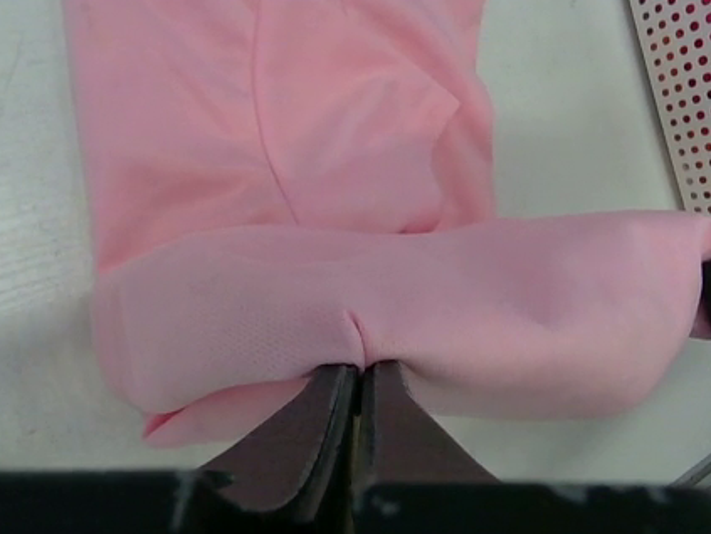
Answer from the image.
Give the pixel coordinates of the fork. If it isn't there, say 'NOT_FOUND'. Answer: NOT_FOUND
Locate the pink t-shirt and estimate the distance from the camera (cm). If it isn't there, say 'NOT_FOUND'. Answer: column 296, row 86, 34.2cm
